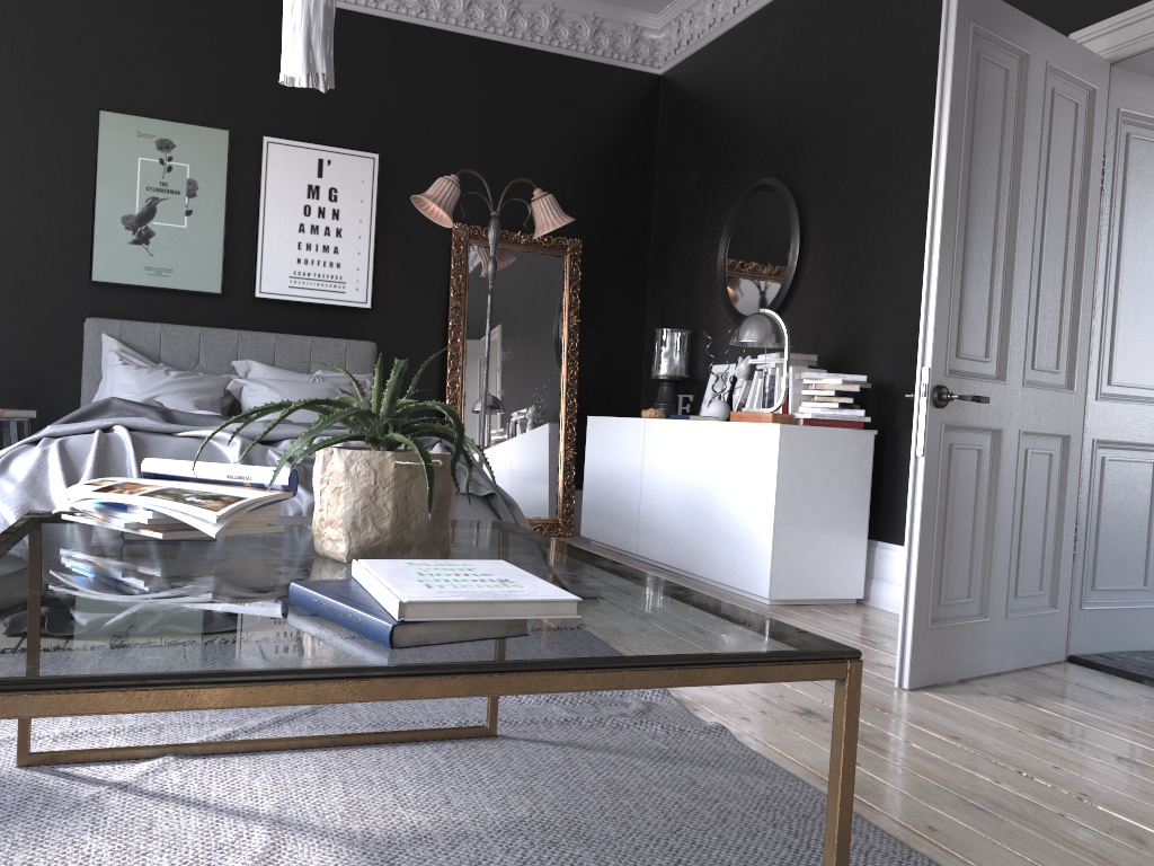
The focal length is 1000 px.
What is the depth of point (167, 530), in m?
1.853
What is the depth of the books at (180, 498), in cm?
183.6
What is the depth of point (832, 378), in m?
5.039
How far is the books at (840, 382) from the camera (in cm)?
506.3
